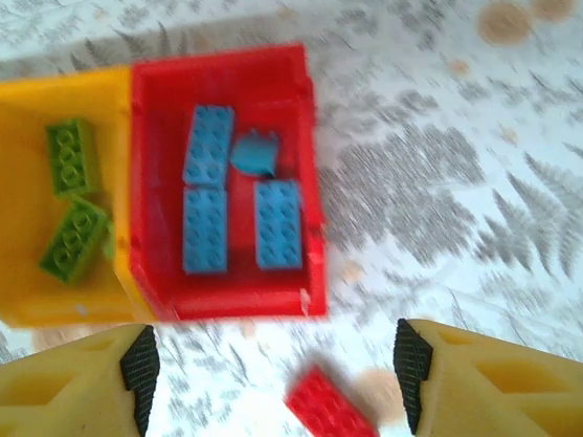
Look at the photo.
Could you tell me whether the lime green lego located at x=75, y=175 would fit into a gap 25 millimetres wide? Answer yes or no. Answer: No.
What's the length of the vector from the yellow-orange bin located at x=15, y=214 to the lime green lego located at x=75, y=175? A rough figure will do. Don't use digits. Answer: Fifty-two millimetres.
